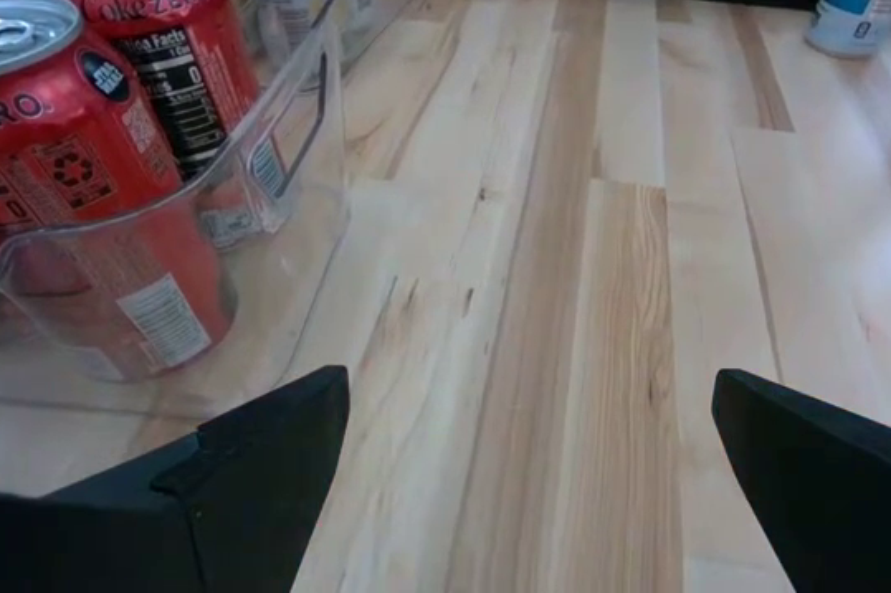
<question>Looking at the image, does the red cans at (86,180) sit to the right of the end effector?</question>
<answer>no</answer>
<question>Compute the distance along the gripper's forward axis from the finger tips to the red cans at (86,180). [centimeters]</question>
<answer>5.3 centimeters.</answer>
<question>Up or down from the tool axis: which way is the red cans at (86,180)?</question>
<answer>Up.</answer>
